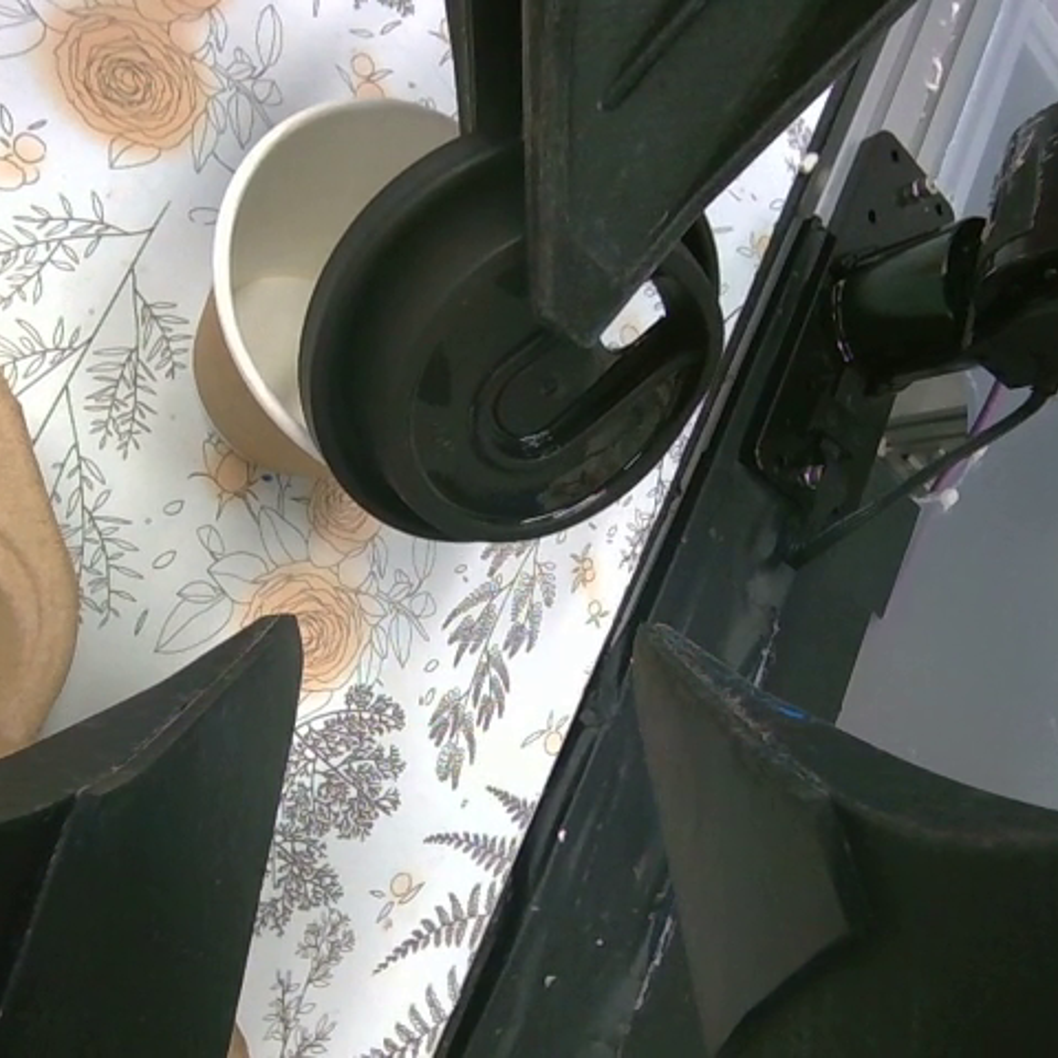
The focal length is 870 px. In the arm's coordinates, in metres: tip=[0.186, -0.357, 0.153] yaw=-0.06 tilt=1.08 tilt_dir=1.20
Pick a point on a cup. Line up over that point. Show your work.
Cup: pixel (305, 181)
Spot straight below the gripper: (248, 639)
Error right in the image ≈ -0.015 m (measured parallel to the ground, though from here the point appears right of the landing spot)
Error up in the image ≈ 0.103 m
Image right, in the arm's axes = (cos(yaw), sin(yaw)) = (cos(-0.06), sin(-0.06)) = (0.998, -0.060)
Image up, in the arm's axes = (-sin(yaw), cos(yaw)) = (0.060, 0.998)
Move = error right × image right + error up × image up = -0.015 × (0.998, -0.060) + 0.103 × (0.060, 0.998) = (-0.009, 0.104) m
Target = tip + move = (0.186, -0.357) + (-0.009, 0.104) = (0.177, -0.253) m
Distance to move = √((-0.009)² + 0.104²) = 0.104 m
Already lined up (within 0.02 m)? 0.104 ≥ 0.02, so no
